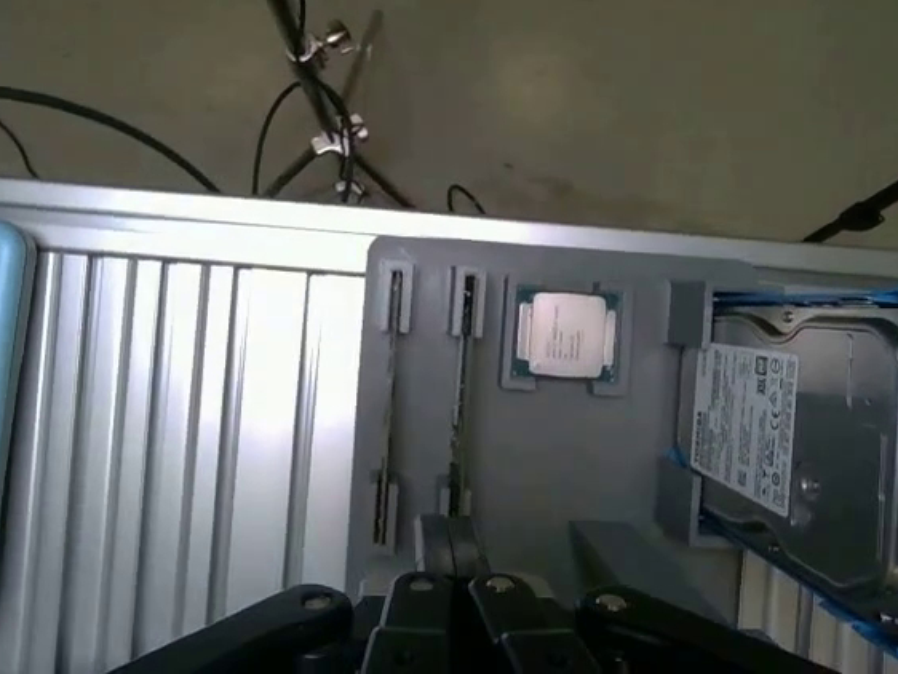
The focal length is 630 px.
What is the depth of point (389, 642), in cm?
8.7
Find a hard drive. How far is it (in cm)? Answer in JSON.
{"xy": [839, 542], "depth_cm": 20.7}
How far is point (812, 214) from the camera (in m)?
1.21
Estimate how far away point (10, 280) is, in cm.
30.4
